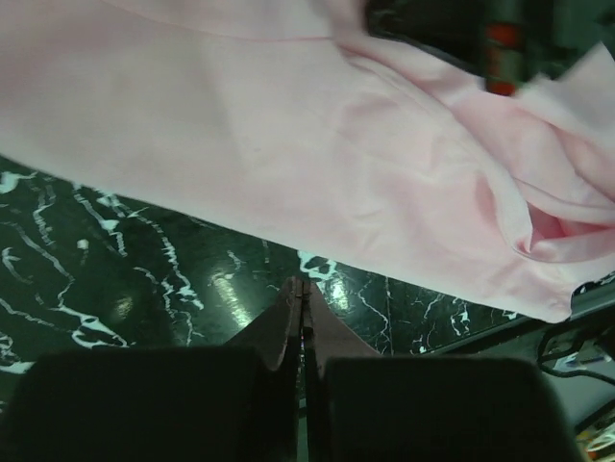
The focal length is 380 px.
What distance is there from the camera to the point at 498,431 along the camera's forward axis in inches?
1.22

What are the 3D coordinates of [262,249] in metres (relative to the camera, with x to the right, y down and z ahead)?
(-0.031, 0.010, 0.252)

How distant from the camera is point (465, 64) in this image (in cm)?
12.3

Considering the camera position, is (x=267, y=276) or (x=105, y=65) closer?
(x=105, y=65)

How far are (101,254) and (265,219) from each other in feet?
0.328

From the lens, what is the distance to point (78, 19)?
0.151m

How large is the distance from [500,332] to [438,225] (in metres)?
0.214

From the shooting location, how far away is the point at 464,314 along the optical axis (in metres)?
0.371

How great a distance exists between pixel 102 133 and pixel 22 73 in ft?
0.120

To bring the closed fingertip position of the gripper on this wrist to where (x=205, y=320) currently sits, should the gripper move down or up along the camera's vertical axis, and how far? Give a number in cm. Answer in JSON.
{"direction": "down", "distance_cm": 4.4}

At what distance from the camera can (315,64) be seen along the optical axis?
0.178 metres

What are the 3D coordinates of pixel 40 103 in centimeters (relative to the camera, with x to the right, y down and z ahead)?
(-12.0, -5.9, 16.6)

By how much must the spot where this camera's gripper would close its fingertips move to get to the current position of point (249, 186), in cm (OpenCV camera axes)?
(-3.3, -4.7, 6.8)

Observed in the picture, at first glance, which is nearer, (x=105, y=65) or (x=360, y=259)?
(x=105, y=65)

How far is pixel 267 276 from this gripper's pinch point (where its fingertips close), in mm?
123

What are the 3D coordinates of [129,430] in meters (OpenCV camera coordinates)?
(-0.015, 0.016, 0.030)

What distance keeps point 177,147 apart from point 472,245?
23.7cm

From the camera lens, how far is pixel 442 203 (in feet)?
0.880

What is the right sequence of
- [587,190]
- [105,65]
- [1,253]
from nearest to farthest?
[105,65]
[1,253]
[587,190]

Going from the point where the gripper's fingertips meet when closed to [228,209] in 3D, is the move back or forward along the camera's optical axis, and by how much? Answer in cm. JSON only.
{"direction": "forward", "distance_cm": 7.4}

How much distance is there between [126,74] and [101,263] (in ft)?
0.377

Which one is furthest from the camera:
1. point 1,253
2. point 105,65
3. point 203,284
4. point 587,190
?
point 587,190

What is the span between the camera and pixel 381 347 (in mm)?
368

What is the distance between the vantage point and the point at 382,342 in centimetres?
36.3

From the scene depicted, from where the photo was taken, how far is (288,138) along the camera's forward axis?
0.203 m

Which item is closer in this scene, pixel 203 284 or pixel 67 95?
pixel 67 95

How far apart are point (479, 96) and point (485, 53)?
0.115 m
